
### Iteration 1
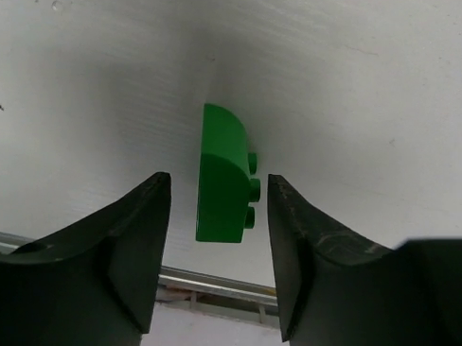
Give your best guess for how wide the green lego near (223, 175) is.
Approximately 20 mm.
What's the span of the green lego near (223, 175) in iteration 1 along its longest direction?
Approximately 53 mm.

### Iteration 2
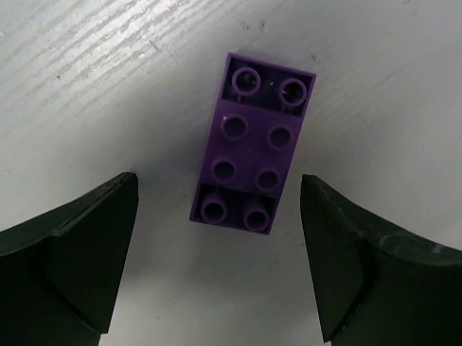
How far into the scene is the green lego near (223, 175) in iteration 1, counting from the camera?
Approximately 133 mm.
